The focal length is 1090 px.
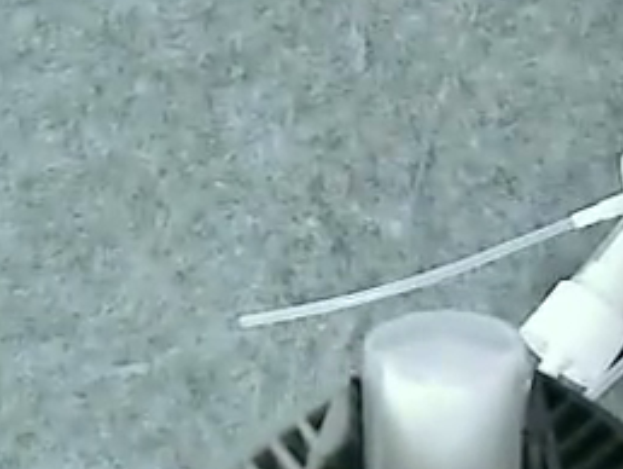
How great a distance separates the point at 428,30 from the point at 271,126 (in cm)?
5.9

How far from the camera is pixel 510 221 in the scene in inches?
12.57

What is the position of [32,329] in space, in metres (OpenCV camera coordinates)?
(-0.086, 0.030, 0.356)

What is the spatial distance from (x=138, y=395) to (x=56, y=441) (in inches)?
1.11

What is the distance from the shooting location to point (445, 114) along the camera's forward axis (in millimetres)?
338

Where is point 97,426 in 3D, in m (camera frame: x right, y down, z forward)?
(-0.063, 0.058, 0.338)

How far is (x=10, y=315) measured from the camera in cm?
36.0

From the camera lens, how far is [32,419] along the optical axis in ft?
1.135

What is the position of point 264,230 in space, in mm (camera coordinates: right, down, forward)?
(-14, -1, 342)

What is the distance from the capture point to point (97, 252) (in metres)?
0.358

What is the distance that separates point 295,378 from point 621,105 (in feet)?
0.419

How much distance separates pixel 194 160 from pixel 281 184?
3.1 centimetres

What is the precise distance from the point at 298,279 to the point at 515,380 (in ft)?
0.676

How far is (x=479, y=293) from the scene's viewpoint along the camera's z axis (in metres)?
0.314

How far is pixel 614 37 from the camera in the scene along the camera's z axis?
0.330 meters

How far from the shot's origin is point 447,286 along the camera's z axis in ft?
1.048

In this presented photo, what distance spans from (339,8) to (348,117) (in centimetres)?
3.9

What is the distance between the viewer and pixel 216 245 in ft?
1.134
